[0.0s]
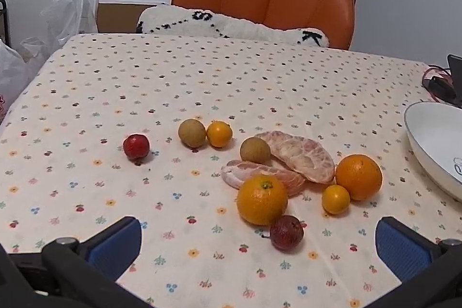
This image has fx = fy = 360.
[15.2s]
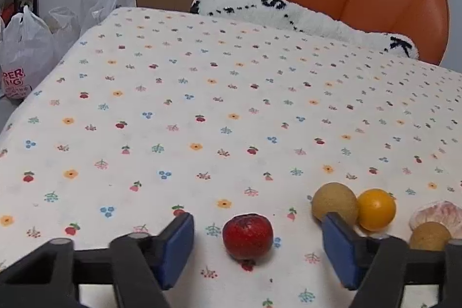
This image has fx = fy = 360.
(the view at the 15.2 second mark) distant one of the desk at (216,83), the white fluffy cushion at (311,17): white fluffy cushion
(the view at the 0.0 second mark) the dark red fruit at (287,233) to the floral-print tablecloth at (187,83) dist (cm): 26.3
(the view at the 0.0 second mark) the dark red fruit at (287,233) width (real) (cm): 2.4
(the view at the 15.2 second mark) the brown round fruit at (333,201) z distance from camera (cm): 18.9
